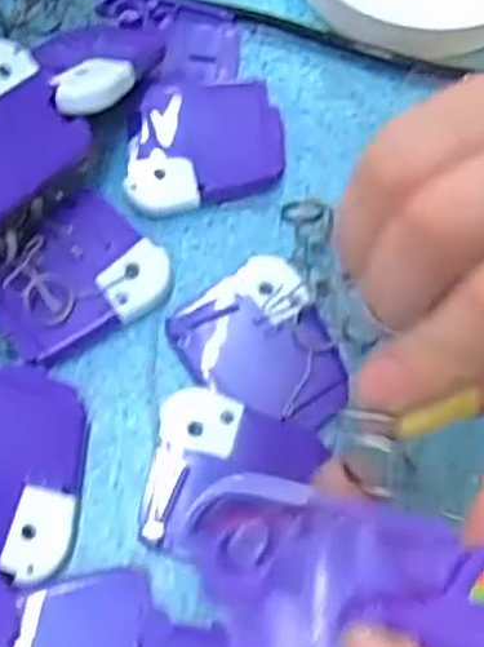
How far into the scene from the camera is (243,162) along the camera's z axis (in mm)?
311

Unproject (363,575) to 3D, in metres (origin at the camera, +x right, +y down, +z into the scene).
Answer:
(0.026, 0.055, 0.190)

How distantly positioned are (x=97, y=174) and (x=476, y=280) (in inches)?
7.35

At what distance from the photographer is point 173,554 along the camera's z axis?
0.273 meters

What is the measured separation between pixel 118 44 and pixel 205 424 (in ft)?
0.531

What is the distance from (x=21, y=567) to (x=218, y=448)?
0.071 meters

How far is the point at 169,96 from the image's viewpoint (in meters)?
0.316

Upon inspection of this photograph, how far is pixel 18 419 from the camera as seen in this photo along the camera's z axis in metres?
0.269

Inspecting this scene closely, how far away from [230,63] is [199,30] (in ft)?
0.073

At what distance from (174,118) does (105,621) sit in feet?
0.585

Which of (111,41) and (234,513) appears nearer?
(234,513)

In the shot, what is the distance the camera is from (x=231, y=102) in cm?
31.9

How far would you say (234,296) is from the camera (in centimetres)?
30.0

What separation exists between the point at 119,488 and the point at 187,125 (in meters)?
0.137

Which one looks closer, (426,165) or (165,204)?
(426,165)

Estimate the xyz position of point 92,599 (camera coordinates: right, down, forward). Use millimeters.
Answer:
(-46, 83, 257)

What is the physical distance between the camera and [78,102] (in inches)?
11.16

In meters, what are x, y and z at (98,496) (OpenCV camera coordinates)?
(-0.048, 0.057, 0.280)

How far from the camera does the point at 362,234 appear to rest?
0.191m

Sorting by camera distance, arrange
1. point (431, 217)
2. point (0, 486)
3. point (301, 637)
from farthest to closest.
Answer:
point (0, 486) > point (301, 637) > point (431, 217)

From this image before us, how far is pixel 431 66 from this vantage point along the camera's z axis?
33.0cm

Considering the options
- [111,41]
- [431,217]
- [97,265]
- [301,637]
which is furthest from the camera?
[111,41]
